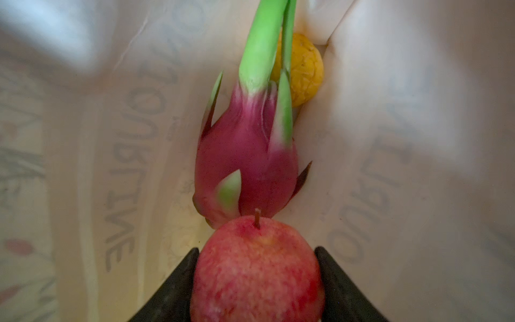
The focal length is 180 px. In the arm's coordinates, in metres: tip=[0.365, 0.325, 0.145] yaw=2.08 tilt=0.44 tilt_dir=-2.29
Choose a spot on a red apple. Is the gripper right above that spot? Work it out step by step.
Red apple: pixel (258, 280)
Going straight down, the gripper lands at: (252, 259)
Gap right in the image ≈ 0.008 m
Gap up in the image ≈ 0.012 m (measured in the arm's xy plane; from this camera angle, the point appears below the landing spot)
Image right, in the arm's axes = (cos(yaw), sin(yaw)) = (cos(2.08), sin(2.08)) = (-0.487, 0.873)
Image up, in the arm's axes = (-sin(yaw), cos(yaw)) = (-0.873, -0.487)
Move = gap right · image right + gap up · image up = 0.008 · (-0.487, 0.873) + 0.012 · (-0.873, -0.487) = (-0.014, 0.001) m
Goal = tip + move = (0.365, 0.325) + (-0.014, 0.001) = (0.351, 0.326) m
Distance to move = √((-0.014)² + 0.001²) = 0.014 m
Lined up (within 0.02 m)? 0.014 < 0.02, so yes
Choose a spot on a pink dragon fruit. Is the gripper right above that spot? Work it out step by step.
Pink dragon fruit: pixel (251, 121)
Going straight down, the gripper lands at: (252, 259)
Gap right in the image ≈ -0.005 m
Gap up in the image ≈ 0.071 m
Image right, in the arm's axes = (cos(yaw), sin(yaw)) = (cos(2.08), sin(2.08)) = (-0.487, 0.873)
Image up, in the arm's axes = (-sin(yaw), cos(yaw)) = (-0.873, -0.487)
Move = gap right · image right + gap up · image up = -0.005 · (-0.487, 0.873) + 0.071 · (-0.873, -0.487) = (-0.060, -0.039) m
Goal = tip + move = (0.365, 0.325) + (-0.060, -0.039) = (0.305, 0.286) m
Distance to move = √((-0.060)² + (-0.039)²) = 0.072 m
Lined up (within 0.02 m)? 0.072 ≥ 0.02, so no
